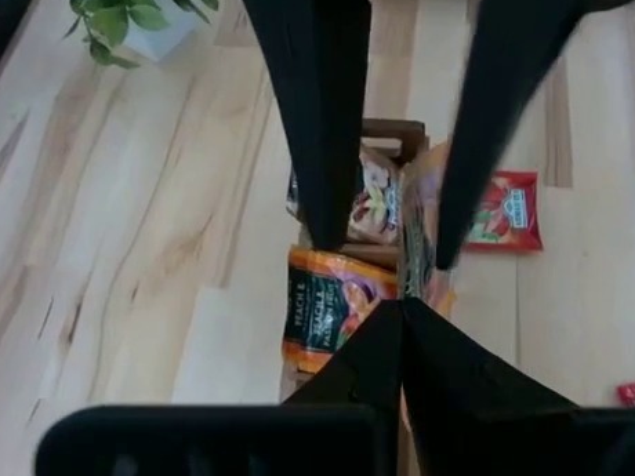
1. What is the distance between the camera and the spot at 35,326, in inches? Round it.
13
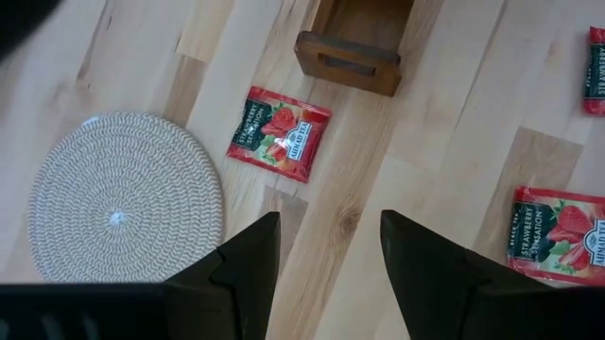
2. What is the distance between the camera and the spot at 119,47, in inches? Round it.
12
